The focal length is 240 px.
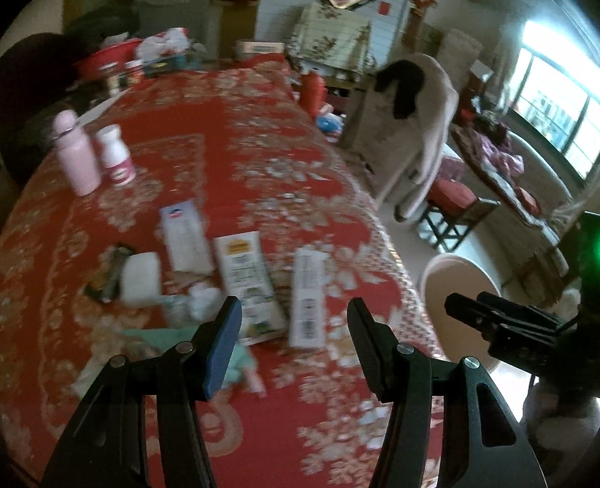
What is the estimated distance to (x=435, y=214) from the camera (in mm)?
1618

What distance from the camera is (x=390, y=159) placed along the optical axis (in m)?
0.810

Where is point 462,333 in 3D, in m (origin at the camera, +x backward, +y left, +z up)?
(-0.471, -0.414, -0.224)

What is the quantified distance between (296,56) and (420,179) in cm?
224.0

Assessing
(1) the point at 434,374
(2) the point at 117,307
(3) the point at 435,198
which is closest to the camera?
(1) the point at 434,374

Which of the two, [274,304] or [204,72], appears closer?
[274,304]

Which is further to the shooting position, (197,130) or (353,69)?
(353,69)

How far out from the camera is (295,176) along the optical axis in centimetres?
40.4

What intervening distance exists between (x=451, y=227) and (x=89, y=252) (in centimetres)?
163.6

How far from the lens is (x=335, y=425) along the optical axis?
0.186m

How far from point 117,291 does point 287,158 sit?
36.5 cm

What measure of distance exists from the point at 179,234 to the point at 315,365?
0.221 m

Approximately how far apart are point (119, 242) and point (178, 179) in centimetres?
15.8

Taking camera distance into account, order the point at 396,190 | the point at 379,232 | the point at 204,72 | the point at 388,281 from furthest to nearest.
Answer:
1. the point at 396,190
2. the point at 204,72
3. the point at 379,232
4. the point at 388,281

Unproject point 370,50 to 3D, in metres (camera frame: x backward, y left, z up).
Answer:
(-2.107, -0.885, 2.370)

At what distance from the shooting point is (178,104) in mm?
564

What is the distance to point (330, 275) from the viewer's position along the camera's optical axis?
0.967 ft

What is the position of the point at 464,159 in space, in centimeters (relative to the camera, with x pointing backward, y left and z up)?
(-189.8, -169.5, 86.9)

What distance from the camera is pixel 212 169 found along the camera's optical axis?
0.386 meters

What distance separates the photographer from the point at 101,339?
185mm

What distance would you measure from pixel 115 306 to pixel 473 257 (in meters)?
2.043

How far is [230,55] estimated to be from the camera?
30.17 inches

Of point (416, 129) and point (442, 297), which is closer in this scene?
point (442, 297)
